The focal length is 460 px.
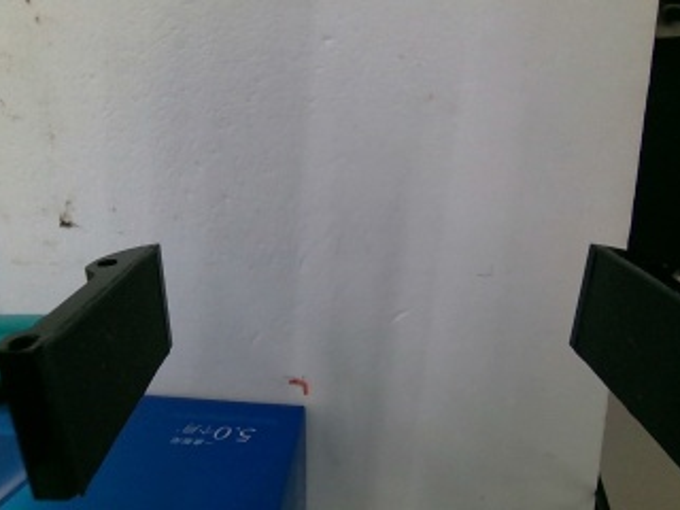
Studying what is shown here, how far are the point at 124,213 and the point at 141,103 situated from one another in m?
0.051

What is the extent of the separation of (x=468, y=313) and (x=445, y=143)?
77 mm

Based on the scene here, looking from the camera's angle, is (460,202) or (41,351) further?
(460,202)

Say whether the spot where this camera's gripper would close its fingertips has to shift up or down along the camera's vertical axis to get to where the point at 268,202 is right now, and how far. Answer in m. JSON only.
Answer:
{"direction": "up", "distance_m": 0.030}

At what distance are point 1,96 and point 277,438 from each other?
0.652 ft

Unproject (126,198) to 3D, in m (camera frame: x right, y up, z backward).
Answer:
(-0.099, 0.026, -0.209)

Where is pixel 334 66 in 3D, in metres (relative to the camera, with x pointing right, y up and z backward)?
(-0.002, 0.081, -0.196)

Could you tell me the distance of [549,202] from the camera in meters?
0.202

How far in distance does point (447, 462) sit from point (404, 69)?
7.20 inches

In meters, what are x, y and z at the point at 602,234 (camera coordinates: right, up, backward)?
(0.115, 0.009, -0.203)

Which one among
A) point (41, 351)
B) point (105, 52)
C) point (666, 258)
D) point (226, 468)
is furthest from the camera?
point (666, 258)

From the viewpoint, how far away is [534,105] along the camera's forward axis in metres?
0.196

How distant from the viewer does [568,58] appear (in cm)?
19.2

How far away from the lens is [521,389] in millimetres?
216

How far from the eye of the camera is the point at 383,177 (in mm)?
203

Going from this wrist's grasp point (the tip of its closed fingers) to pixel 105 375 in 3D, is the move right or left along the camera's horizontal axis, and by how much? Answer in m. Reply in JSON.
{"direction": "left", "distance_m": 0.047}

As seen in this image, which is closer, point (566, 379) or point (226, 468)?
point (226, 468)

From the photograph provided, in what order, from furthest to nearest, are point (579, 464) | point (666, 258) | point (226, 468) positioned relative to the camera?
point (666, 258), point (579, 464), point (226, 468)

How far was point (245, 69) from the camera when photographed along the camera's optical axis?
19.8cm

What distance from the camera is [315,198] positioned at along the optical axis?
0.676 feet

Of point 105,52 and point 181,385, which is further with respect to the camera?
point 181,385

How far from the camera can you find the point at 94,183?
0.209 meters

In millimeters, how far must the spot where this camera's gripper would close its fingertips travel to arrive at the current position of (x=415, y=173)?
102

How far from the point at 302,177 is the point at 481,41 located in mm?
94

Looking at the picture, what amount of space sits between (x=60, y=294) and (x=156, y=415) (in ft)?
0.248

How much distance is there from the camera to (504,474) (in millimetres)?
223

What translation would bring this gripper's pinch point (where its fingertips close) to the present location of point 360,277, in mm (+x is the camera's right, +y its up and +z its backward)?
(2, -4, -98)
